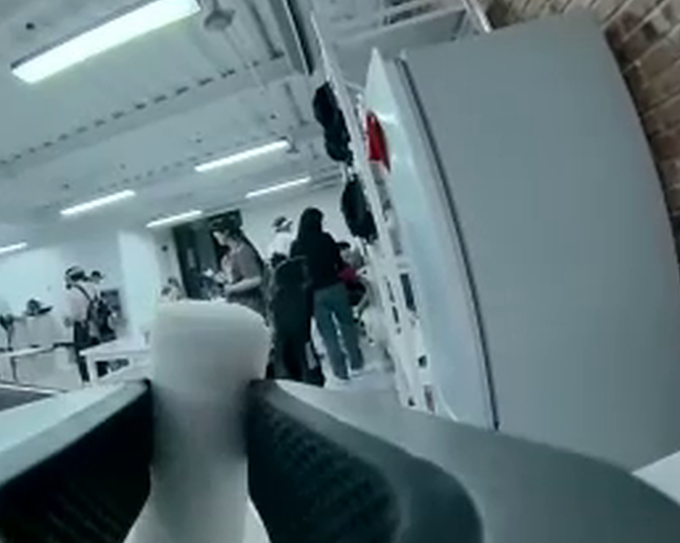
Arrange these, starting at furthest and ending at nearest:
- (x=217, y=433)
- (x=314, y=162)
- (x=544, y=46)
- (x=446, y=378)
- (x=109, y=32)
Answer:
1. (x=314, y=162)
2. (x=109, y=32)
3. (x=446, y=378)
4. (x=544, y=46)
5. (x=217, y=433)

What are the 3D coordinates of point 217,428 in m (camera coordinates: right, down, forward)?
(-0.031, 0.045, 0.107)

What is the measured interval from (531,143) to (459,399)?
59.8cm

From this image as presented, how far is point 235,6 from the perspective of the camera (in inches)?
90.90

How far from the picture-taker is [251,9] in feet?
7.840

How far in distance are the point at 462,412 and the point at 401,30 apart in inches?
51.62

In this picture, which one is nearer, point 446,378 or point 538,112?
point 538,112

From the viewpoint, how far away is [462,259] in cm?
86.9

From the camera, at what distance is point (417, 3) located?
4.511 ft

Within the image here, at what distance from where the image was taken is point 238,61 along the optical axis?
9.940ft

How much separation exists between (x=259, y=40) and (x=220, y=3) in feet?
2.038

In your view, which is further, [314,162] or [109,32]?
[314,162]

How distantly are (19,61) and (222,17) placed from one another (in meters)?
1.261

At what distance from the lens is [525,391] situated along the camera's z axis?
0.886 meters

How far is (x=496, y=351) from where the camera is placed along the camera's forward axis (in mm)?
881

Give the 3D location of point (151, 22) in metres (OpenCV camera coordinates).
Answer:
(-0.926, -1.310, 1.648)

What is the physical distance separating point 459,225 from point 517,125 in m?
0.254

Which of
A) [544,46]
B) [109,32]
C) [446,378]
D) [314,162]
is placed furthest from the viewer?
[314,162]

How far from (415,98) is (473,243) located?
32.9 centimetres

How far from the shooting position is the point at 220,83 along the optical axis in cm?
316.1

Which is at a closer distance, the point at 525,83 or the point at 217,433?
the point at 217,433

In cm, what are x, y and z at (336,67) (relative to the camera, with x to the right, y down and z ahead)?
(2.0, -73.9, 136.7)

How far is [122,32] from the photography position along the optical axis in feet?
5.388
